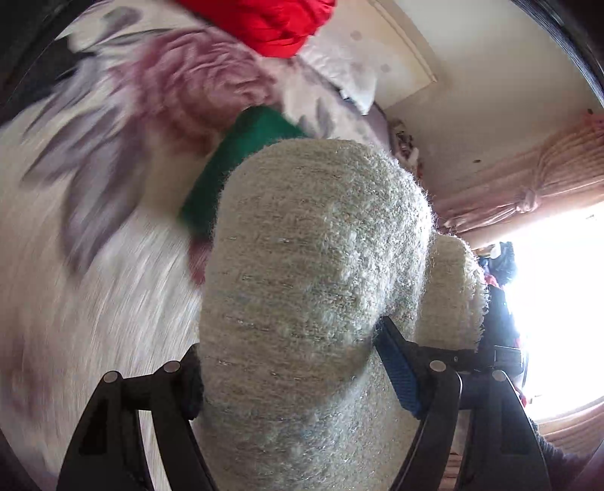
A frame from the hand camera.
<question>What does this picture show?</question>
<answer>A gripper is lifting a fuzzy cream fabric item over a flower-patterned bed in a sunlit room.</answer>
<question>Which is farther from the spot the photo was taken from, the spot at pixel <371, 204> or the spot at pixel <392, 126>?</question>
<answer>The spot at pixel <392, 126>.</answer>
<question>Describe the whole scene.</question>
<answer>A black two-fingered gripper holds a bulky, fuzzy cream-coloured fabric item above a bed. The bed has a pale cover with large pink flowers and grey leaves, and a red cloth and a green item lie on it. On the right, pinkish curtains hang around a very bright window.</answer>
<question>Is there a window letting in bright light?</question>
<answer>Yes, on the right side.</answer>
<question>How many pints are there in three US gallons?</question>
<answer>24 pints</answer>
